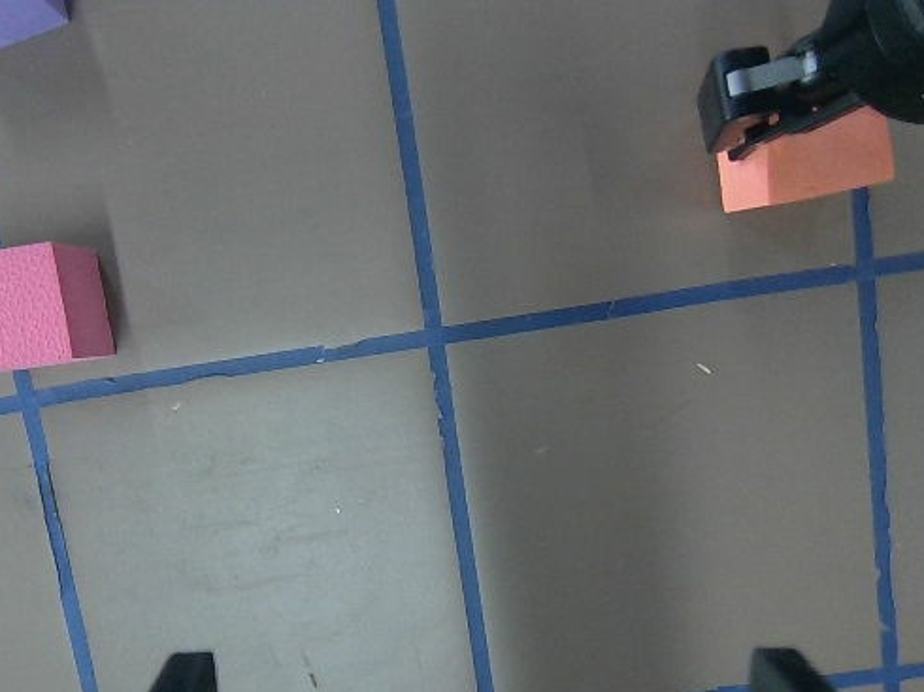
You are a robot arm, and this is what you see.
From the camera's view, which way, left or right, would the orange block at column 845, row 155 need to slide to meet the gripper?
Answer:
left
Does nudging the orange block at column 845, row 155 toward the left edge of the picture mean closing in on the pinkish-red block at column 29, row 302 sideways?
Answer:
yes
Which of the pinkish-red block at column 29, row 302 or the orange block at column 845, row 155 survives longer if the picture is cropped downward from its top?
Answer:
the pinkish-red block
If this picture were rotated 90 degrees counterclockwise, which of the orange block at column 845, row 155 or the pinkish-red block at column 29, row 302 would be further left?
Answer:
the orange block
